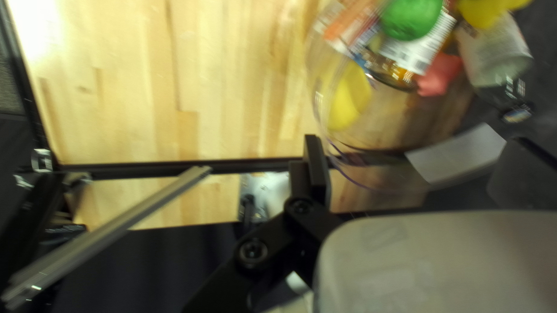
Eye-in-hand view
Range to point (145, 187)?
approx. 54.5 centimeters
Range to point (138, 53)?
approx. 42.9 centimeters
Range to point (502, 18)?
approx. 40.9 centimeters
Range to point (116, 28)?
approx. 40.7 centimeters
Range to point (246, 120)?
approx. 52.8 centimeters
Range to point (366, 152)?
approx. 63.7 centimeters
